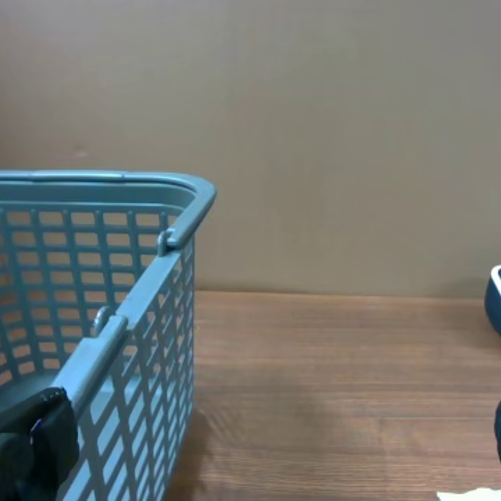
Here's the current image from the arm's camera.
* **finger-to-basket at (125,320) gap:** 14.9 centimeters
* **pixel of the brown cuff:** no brown cuff in view
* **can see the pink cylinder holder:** no
